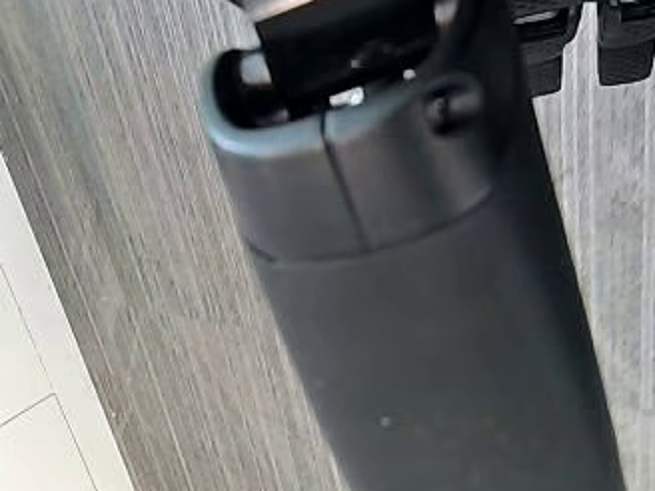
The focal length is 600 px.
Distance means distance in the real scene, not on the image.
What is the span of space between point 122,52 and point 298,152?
1.116m

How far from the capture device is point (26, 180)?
4.793 feet

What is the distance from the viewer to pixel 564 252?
0.055 m

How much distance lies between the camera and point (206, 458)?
1495mm

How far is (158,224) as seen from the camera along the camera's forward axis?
47.31 inches

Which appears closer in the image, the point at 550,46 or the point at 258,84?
the point at 258,84

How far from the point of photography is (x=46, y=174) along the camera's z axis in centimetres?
139.6

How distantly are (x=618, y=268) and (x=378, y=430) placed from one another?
29.48 inches

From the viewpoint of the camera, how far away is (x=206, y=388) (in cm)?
135.2

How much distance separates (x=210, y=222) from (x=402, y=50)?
42.25 inches

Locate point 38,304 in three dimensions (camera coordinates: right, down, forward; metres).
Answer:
(-0.727, 0.150, 1.574)

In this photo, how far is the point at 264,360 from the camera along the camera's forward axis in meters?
1.177

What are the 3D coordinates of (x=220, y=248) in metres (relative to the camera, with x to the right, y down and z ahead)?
(-0.193, 0.006, 1.113)

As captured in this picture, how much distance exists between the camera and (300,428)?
120.1cm

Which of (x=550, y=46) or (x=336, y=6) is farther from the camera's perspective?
(x=550, y=46)

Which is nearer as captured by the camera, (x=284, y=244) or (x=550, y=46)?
(x=284, y=244)

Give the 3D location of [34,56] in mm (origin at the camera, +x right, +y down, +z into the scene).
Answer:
(-570, -370, 1227)

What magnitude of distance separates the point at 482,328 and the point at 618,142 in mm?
697

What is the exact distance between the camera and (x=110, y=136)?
1.182m
